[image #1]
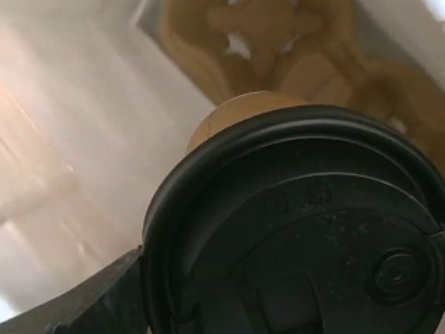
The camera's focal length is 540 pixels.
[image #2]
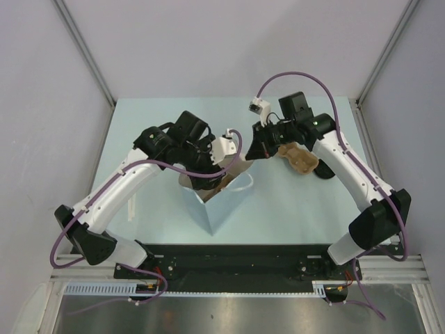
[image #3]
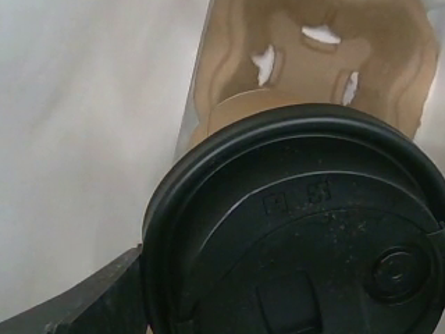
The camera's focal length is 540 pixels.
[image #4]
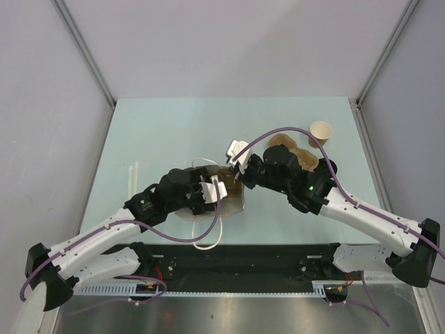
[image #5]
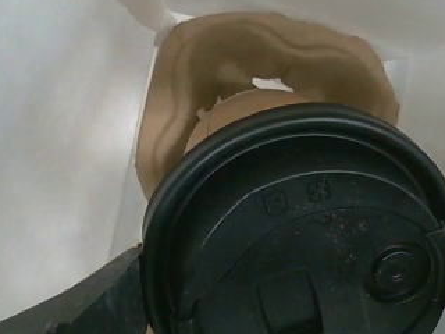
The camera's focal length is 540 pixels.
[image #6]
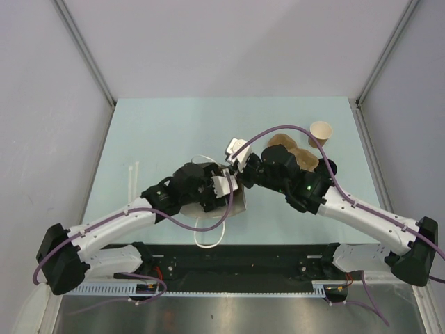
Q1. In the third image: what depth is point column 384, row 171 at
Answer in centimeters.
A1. approximately 12.4cm

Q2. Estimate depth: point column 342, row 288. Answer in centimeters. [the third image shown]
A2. approximately 12.6cm

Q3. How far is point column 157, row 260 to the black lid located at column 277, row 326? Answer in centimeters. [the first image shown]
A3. approximately 3.2cm

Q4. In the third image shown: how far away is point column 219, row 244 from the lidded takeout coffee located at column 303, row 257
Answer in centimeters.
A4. approximately 2.0cm

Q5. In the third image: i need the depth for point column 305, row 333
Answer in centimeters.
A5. approximately 12.8cm

